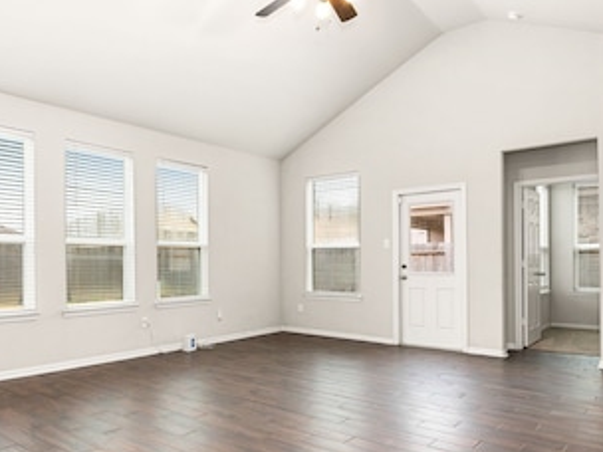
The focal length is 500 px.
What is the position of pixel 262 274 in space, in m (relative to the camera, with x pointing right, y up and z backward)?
(-0.64, -0.76, -7.53)

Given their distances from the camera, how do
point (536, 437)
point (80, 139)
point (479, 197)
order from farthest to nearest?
point (479, 197) > point (80, 139) > point (536, 437)

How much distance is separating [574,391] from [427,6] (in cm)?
411

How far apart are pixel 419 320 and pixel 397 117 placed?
8.67ft

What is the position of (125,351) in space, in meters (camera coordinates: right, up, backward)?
(-2.03, -1.45, -5.37)

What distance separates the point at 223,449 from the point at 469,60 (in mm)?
5443

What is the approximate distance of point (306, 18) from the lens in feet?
17.3

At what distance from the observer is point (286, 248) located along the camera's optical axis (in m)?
7.87

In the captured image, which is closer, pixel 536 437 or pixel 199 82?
pixel 536 437

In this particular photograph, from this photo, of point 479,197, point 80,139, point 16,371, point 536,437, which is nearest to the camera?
point 536,437

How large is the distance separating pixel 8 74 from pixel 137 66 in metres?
1.19

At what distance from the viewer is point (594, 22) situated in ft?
17.7

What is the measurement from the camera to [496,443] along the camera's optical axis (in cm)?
316

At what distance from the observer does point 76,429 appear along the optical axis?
301 centimetres

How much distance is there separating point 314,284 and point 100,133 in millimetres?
3853

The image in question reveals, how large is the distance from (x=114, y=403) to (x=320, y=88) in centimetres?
459

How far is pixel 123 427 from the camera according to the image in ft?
10.1

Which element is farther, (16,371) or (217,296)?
(217,296)

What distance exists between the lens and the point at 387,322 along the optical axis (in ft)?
22.5

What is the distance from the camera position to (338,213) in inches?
294

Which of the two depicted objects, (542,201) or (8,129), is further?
(542,201)

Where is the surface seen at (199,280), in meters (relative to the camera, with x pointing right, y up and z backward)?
(-1.42, -0.75, -6.55)

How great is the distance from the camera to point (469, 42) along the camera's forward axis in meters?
6.51
